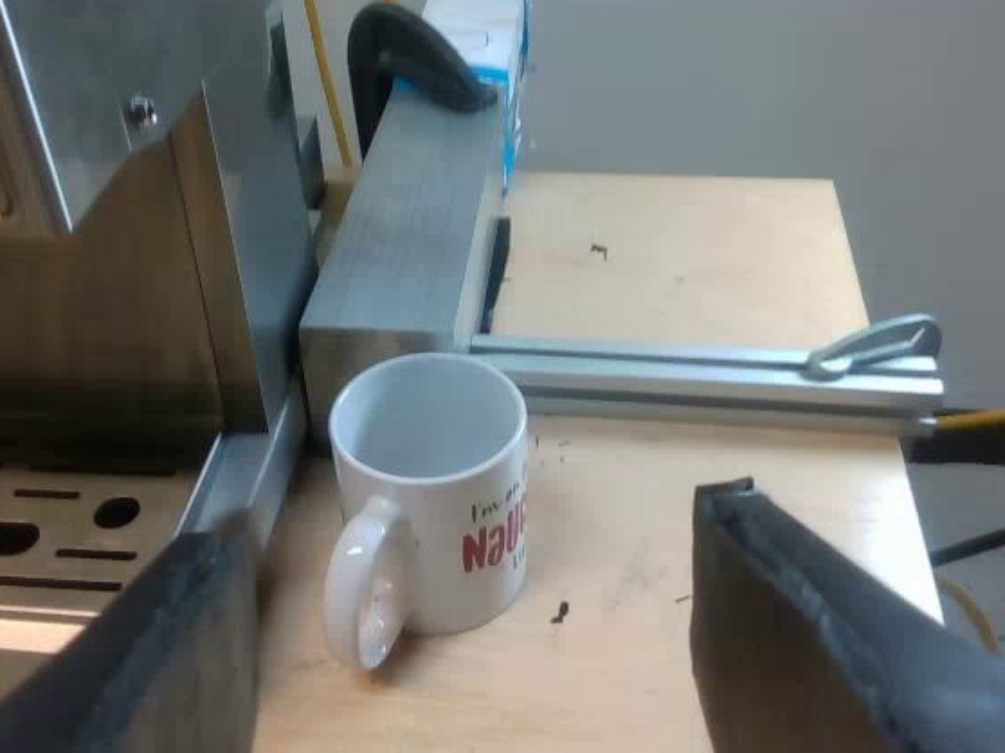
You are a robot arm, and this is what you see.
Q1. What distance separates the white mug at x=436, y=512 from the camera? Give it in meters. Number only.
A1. 0.427

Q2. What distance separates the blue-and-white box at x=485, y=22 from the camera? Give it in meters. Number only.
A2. 0.802

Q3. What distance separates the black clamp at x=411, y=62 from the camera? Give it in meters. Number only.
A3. 0.716

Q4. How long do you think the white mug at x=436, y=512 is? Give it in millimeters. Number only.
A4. 120

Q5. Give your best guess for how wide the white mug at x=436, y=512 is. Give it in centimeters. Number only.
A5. 7.4

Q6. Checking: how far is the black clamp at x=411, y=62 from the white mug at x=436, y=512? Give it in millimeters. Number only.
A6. 381

